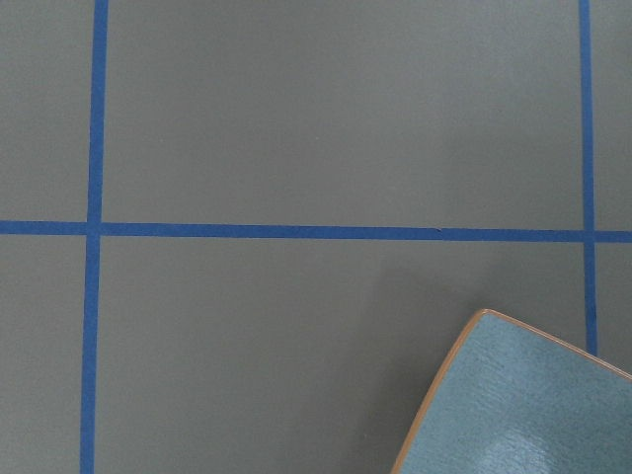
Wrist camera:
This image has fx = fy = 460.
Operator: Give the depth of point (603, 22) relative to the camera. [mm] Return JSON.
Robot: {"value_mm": 403}
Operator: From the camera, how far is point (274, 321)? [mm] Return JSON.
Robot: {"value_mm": 359}
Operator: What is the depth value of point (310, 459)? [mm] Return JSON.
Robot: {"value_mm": 358}
